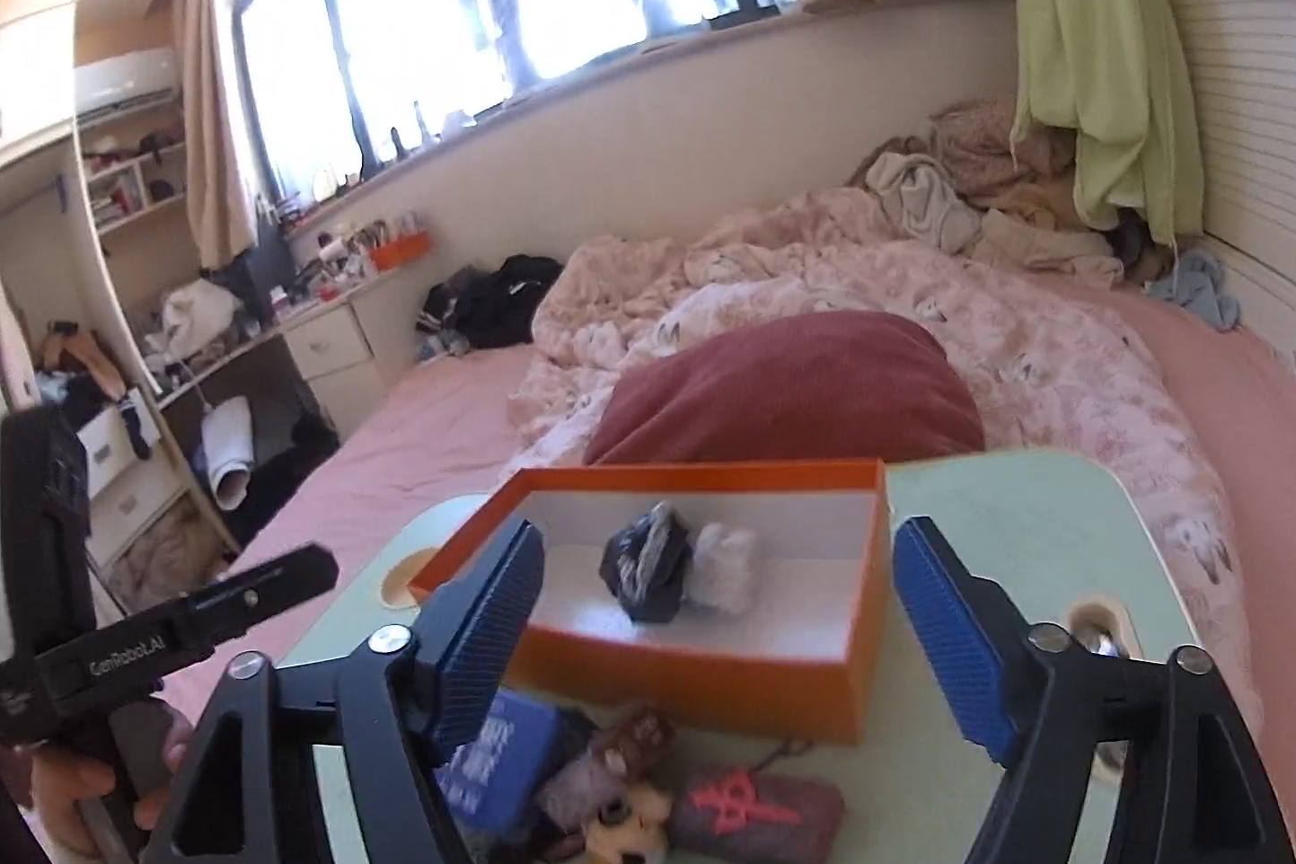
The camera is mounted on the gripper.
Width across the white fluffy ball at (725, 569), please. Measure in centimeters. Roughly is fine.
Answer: Something like 4cm.
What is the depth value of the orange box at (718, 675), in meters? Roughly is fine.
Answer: About 0.19m from the camera.
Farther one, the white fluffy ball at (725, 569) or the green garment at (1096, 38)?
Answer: Farther: the green garment
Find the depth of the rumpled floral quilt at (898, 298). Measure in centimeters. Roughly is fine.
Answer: It's about 81cm away.
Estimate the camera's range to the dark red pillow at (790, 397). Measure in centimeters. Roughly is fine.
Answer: Roughly 43cm from the viewpoint.
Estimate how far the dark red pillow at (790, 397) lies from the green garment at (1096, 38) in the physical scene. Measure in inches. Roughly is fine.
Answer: Close to 32in.
